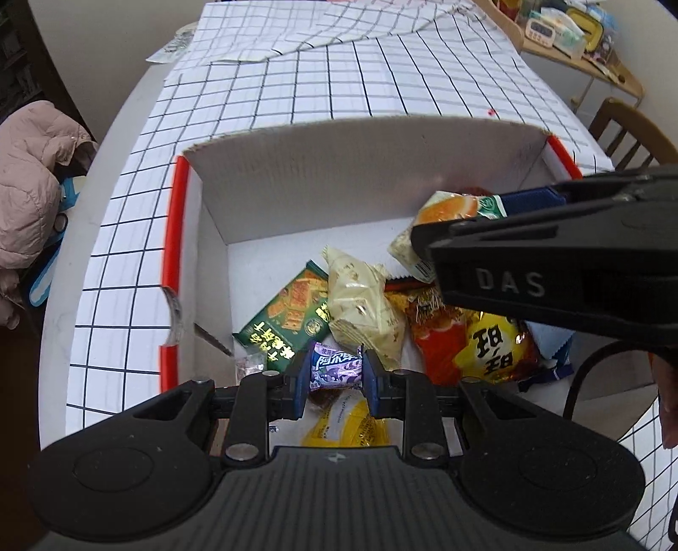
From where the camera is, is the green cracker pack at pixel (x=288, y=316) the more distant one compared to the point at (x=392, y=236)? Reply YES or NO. NO
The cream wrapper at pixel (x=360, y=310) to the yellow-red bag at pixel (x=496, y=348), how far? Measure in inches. 3.4
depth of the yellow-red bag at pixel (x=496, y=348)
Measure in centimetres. 16.9
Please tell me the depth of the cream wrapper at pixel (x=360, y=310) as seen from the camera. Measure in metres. 0.194
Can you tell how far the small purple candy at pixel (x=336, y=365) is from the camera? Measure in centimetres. 14.5
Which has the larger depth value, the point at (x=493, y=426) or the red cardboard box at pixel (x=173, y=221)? red cardboard box at pixel (x=173, y=221)
